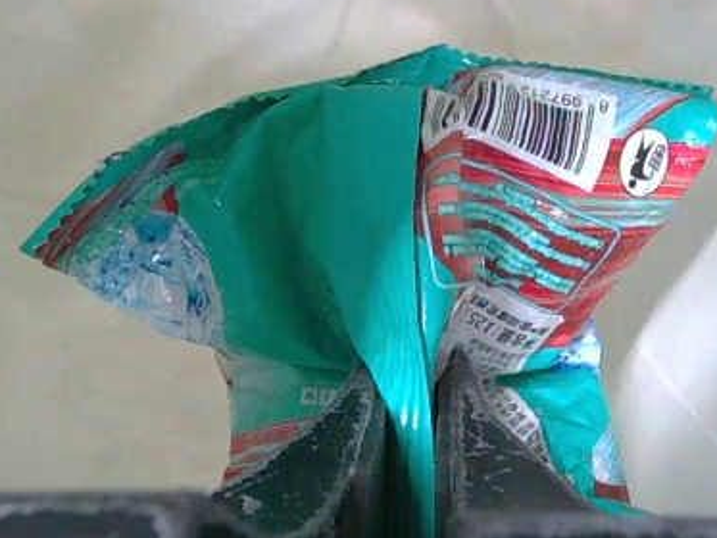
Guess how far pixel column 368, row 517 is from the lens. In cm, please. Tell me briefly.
In this image, the depth of pixel column 368, row 517 is roughly 8.6 cm.
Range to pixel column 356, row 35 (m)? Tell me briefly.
The z-distance from the camera to pixel column 356, row 35 is 0.385 m.
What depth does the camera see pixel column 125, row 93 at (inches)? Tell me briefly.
The camera is separated from pixel column 125, row 93 by 14.5 in.
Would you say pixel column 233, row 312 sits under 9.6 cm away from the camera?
No.
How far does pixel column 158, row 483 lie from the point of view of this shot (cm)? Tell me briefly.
Pixel column 158, row 483 is at a depth of 32.3 cm.
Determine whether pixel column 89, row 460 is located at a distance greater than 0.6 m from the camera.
No.
